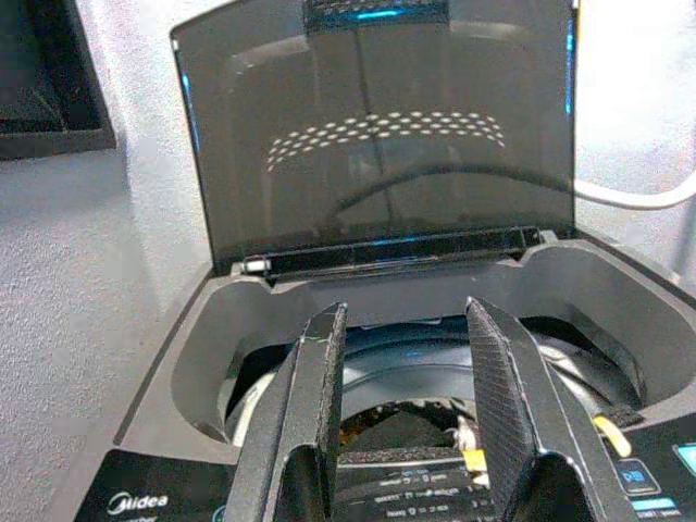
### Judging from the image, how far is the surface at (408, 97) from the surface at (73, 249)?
Just about 0.436m.

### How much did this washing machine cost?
Can't tell from the photo

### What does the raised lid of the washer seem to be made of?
It seems to be made of dark, see-through plastic or glass.

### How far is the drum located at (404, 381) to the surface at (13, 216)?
Estimated: 0.483m.

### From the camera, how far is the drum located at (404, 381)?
It's about 0.582m away.

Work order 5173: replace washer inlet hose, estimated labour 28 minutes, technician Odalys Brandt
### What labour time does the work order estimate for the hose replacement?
The work order estimates 28 minutes of labour.

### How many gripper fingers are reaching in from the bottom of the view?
Two fingers

